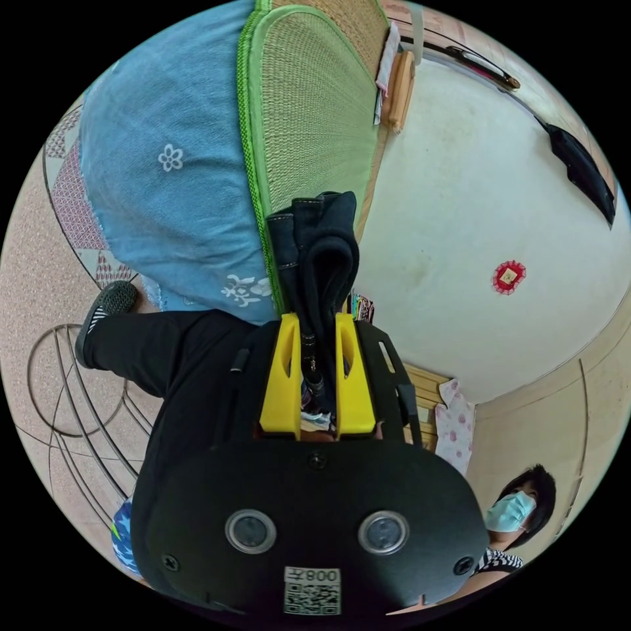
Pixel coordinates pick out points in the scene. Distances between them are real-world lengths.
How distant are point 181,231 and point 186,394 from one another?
0.407 meters

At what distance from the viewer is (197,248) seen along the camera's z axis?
1.164ft

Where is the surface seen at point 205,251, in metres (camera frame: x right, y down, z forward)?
(-0.262, -0.162, 0.359)

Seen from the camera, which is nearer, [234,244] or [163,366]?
[234,244]

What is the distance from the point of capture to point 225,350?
0.495 m

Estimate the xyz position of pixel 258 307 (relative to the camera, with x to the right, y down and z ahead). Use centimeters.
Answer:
(-18.1, -4.2, 53.2)

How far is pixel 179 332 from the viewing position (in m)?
0.506

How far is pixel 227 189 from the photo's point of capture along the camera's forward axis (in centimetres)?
25.0

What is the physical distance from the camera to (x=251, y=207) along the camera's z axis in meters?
0.290

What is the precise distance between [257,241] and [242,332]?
304mm

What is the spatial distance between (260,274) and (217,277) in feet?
0.409

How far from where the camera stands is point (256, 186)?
255mm

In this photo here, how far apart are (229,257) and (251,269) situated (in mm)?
62

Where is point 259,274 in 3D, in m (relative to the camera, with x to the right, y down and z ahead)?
(-0.148, -0.117, 0.432)

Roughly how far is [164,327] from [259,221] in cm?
52.0

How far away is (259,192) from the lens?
267 millimetres

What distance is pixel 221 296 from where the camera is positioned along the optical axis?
0.505 m

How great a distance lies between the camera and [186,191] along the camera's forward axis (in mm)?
235

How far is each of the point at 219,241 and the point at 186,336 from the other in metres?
0.365
